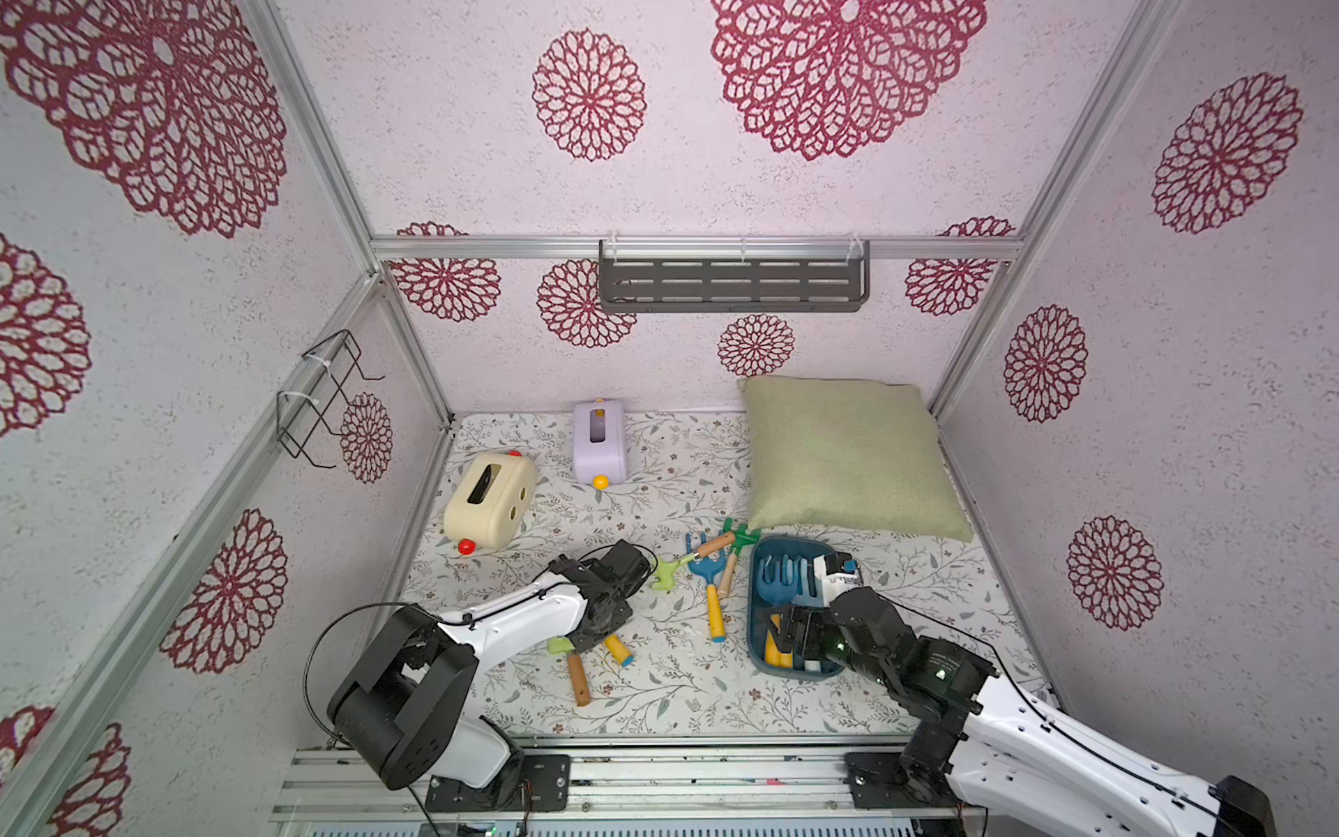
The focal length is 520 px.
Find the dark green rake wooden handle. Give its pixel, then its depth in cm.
(743, 537), 101.8 cm
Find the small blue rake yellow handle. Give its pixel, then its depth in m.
(710, 567), 0.982 m
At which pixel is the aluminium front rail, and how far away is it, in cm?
(598, 782), 76.9 cm
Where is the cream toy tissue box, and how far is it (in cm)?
(489, 496), 96.5 cm
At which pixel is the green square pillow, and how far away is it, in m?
(837, 455), 0.996 m
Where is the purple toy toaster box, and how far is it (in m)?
(600, 450), 1.050 m
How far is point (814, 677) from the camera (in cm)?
83.6
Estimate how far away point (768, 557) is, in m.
0.980
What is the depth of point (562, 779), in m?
0.747
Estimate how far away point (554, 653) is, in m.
0.878
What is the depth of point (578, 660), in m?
0.869
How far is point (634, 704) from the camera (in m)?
0.831
